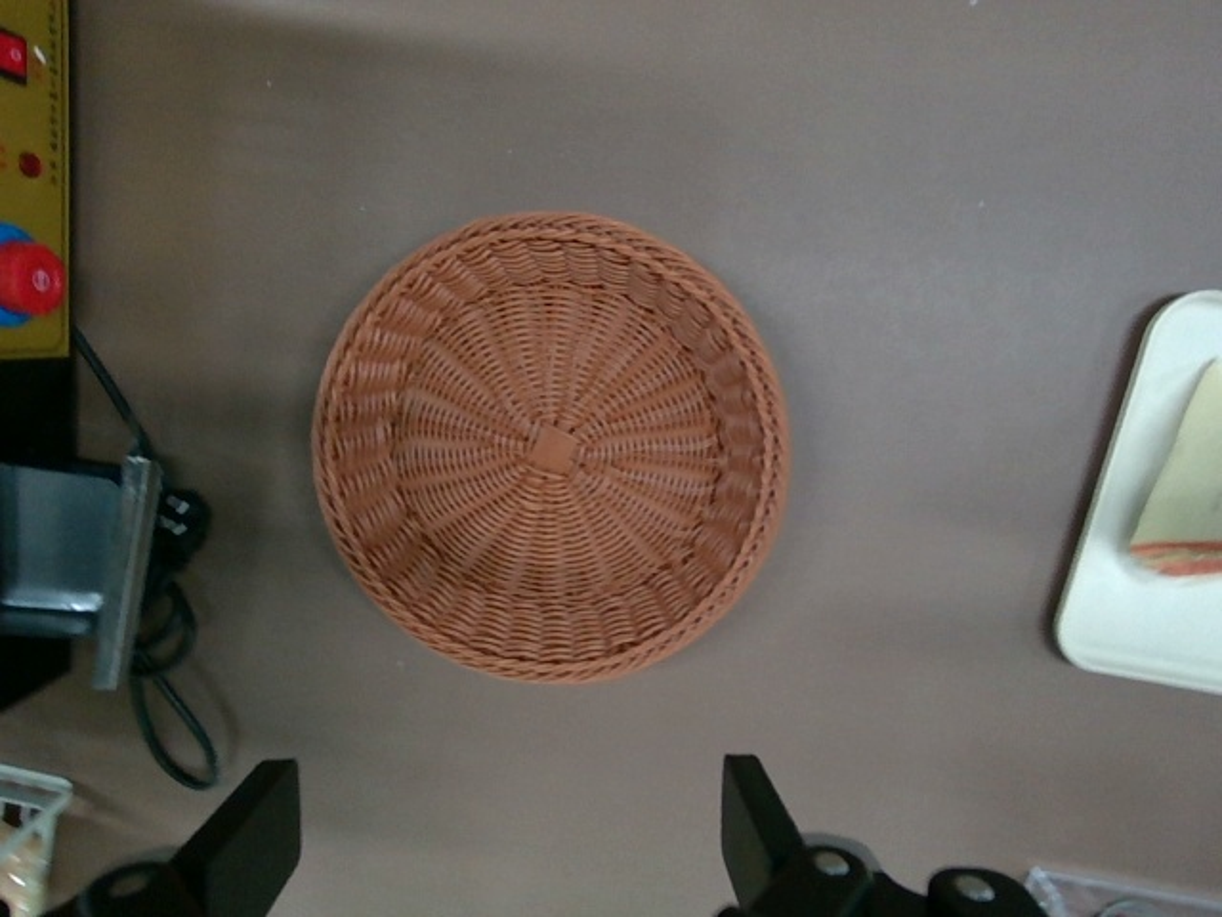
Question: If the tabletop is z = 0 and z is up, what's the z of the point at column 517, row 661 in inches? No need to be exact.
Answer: 2 inches

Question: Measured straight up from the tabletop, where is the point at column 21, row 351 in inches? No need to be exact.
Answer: 2 inches

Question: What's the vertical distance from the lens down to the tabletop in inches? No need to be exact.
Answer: 20 inches

